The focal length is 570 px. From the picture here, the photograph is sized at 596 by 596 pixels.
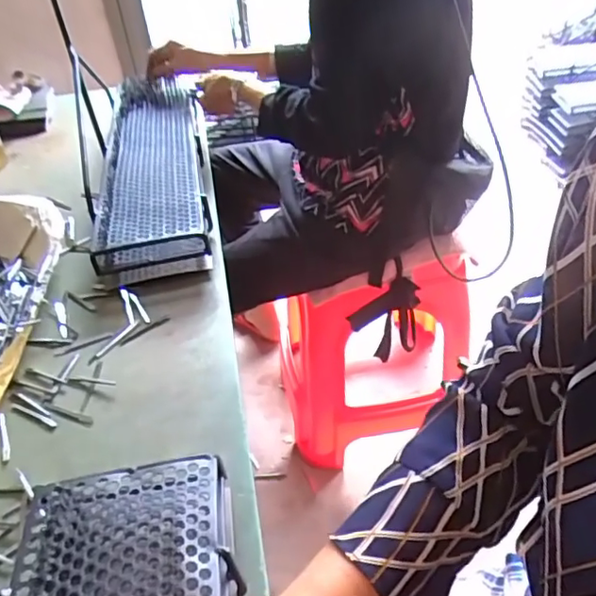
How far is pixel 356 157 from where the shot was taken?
84.4 centimetres

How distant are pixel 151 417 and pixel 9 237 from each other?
0.43 meters

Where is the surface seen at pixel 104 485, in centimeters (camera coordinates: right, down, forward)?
(-15.1, 14.5, 44.4)

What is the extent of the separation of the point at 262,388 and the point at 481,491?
109.9 cm

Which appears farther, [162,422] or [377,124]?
[377,124]

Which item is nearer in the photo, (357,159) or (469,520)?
(469,520)

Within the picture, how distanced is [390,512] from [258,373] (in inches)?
44.86

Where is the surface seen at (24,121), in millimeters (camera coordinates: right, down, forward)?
(-610, -395, 1278)

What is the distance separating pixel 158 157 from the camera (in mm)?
930

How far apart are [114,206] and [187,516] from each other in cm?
52.4

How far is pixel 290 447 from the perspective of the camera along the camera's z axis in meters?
1.29

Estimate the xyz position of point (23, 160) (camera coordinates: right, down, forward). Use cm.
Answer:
(-56.8, -28.3, 118.1)

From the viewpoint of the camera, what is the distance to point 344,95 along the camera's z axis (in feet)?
2.65

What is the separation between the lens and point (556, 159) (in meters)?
2.23

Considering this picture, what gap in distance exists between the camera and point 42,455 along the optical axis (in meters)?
0.57

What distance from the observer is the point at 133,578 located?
1.249 ft

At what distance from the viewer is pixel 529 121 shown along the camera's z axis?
2359mm

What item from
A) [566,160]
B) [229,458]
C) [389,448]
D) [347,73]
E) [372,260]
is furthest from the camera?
[566,160]

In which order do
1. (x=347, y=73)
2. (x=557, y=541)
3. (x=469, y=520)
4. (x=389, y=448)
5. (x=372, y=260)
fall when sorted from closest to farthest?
(x=557, y=541), (x=469, y=520), (x=347, y=73), (x=372, y=260), (x=389, y=448)

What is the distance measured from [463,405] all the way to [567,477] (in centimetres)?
7.7

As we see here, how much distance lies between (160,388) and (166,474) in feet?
0.60

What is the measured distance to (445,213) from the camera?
94.9 centimetres

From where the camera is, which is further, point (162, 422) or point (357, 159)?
point (357, 159)
